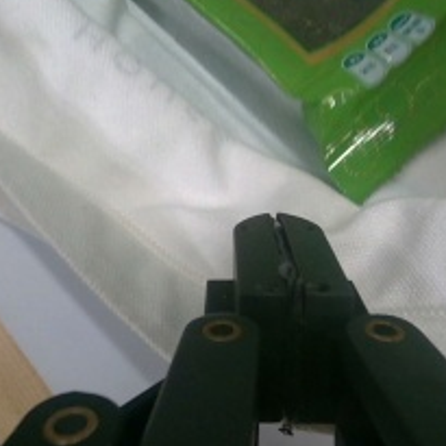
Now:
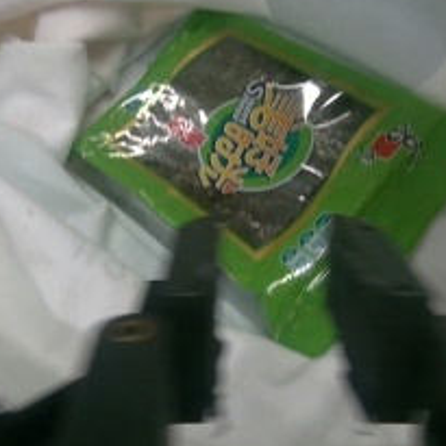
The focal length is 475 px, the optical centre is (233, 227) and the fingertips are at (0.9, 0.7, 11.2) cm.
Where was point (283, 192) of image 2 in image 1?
out of view
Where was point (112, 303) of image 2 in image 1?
[123, 106]
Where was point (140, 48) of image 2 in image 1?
out of view
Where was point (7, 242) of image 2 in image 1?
out of view
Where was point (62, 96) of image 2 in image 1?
out of view
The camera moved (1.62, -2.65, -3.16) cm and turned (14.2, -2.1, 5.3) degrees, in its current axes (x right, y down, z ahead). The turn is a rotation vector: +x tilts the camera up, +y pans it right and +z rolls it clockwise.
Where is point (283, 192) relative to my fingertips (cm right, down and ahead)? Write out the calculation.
Match in image 1: out of view, so can't triangulate
Estimated depth ≈ 19.0 cm
Right of the camera = (x - centre x) * depth / focal length = (283 - 233) * 19.0 / 475 = 2.0 cm
Down from the camera = (y - centre y) * depth / focal length = (192 - 227) * 19.0 / 475 = -1.4 cm
Offset = (right, down, depth) - fingertips = (2.0, -1.4, 19.0) - (0.9, 0.7, 11.2) = (1.1, -2.1, 7.8) cm
Between the fingers? no
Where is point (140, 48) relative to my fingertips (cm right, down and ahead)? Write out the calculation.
Match in image 1: out of view, so can't triangulate
Estimated depth ≈ 25.2 cm
Right of the camera = (x - centre x) * depth / focal length = (140 - 233) * 25.2 / 475 = -4.9 cm
Down from the camera = (y - centre y) * depth / focal length = (48 - 227) * 25.2 / 475 = -9.5 cm
Offset = (right, down, depth) - fingertips = (-4.9, -9.5, 25.2) - (0.9, 0.7, 11.2) = (-5.8, -10.2, 14.0) cm
Between the fingers? no
